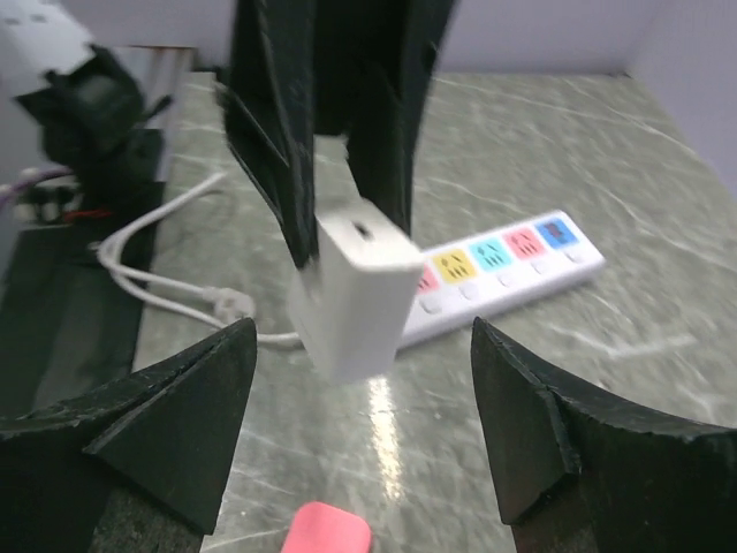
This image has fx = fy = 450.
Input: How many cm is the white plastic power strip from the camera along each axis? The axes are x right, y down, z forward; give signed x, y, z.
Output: (10.1, 0.2, 43.8)
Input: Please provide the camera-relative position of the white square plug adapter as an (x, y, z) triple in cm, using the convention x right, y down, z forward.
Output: (-1.0, 1.0, 15.8)
